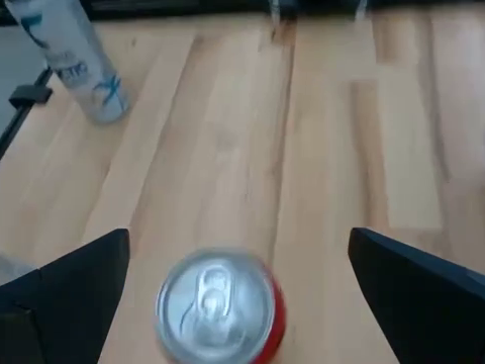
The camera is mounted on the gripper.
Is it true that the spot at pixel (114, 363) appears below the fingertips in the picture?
Yes.
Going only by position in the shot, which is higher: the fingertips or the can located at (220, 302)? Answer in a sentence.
The fingertips are higher in the shot.
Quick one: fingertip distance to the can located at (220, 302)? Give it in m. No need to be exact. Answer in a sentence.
The can located at (220, 302) is located 0.05 metres from the end effector's fingertips.
